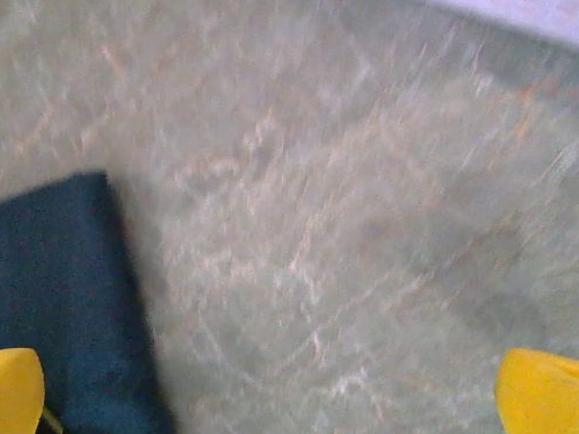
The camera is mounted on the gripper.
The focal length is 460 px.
In camera coordinates, pixel (202,173) has a depth of 0.290 metres.
Measured from the camera, the farther of pixel (11,76) and pixel (279,166) is pixel (11,76).
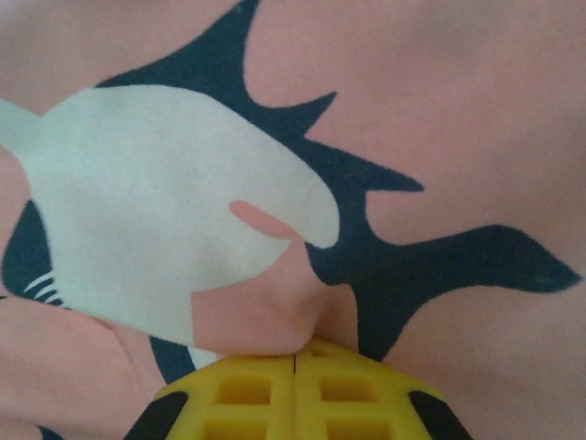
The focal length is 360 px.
In camera coordinates, pixel (266,52) has a depth of 0.073 metres.
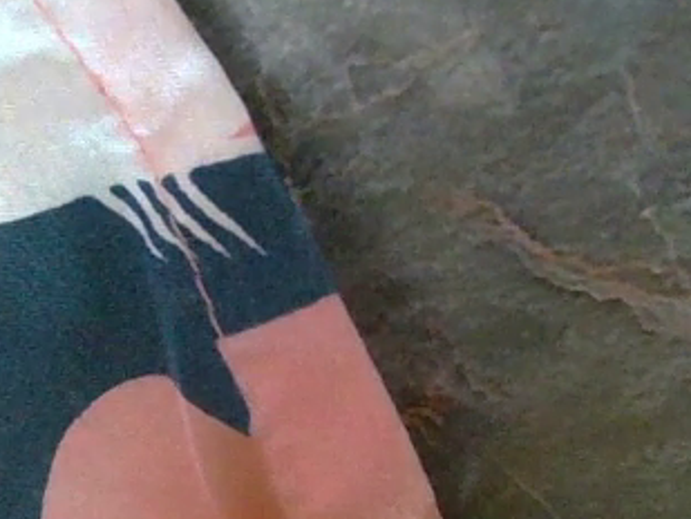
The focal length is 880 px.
In camera coordinates, pixel (74,83) has a depth of 0.075 metres.
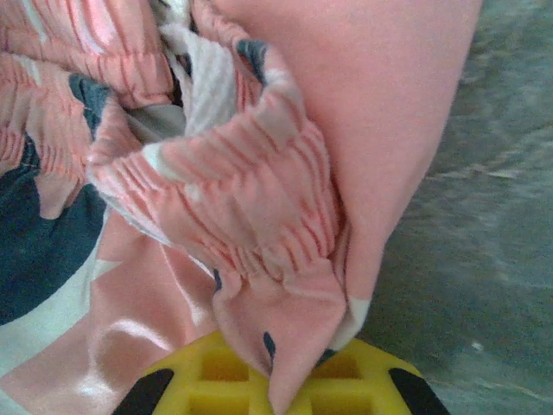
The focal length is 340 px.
In camera coordinates, pixel (336,118) has a depth of 0.065 metres.
